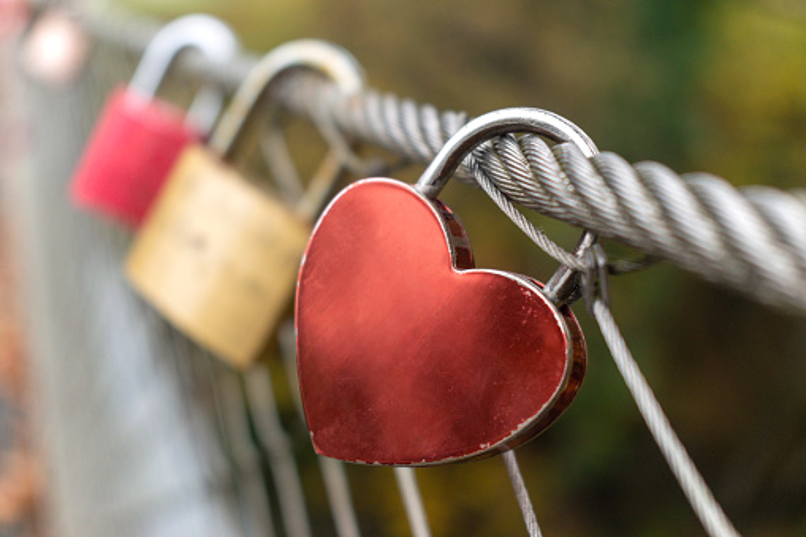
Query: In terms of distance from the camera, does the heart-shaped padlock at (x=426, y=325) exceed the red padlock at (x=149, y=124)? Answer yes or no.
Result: no
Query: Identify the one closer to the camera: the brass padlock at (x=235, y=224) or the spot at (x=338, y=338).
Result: Pretty sure it's the spot at (x=338, y=338).
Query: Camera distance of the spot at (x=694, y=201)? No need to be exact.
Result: 6 inches, roughly.
